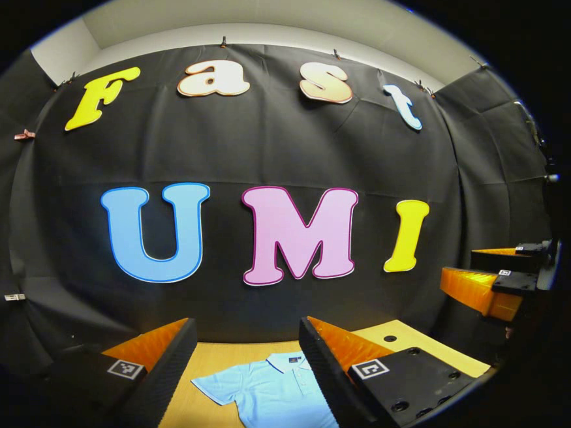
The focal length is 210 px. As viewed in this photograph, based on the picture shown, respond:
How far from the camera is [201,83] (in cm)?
55.2

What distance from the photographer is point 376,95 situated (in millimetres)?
723

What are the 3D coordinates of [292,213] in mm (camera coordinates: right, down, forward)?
(20, -3, 607)

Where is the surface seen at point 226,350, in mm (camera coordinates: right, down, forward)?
(-183, 541, 558)

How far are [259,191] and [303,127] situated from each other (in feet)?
0.933

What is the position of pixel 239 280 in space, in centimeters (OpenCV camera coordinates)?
(-13.2, 22.4, 57.2)

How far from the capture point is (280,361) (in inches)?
20.47

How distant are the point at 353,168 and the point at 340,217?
0.196 metres

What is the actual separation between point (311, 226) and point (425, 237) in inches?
21.13

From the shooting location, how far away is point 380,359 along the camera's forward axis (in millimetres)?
67

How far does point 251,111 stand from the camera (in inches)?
23.40

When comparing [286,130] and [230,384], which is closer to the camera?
[230,384]

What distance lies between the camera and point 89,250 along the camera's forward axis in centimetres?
42.9

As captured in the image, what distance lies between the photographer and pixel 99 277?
17.18 inches

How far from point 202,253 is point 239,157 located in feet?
1.094

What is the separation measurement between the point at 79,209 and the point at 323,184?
2.601 ft

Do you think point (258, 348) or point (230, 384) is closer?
point (230, 384)

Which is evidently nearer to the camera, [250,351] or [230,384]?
[230,384]

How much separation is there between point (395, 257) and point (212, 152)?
2.452 feet

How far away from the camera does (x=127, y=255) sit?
18.60 inches

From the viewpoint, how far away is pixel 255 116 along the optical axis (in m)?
0.597
